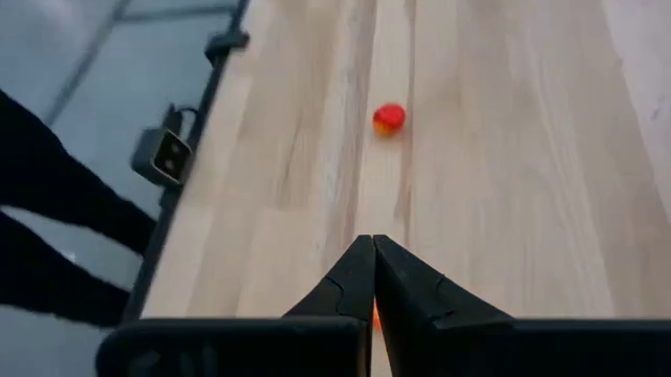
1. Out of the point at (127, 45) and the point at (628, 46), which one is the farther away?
The point at (127, 45).
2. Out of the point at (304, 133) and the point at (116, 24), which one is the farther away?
The point at (116, 24).
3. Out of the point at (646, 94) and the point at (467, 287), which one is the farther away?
The point at (646, 94).
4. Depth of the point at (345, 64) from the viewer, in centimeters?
Approx. 39cm.
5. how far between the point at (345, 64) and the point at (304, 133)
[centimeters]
Approx. 10cm.
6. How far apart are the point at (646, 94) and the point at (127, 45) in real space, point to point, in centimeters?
Approx. 235cm.
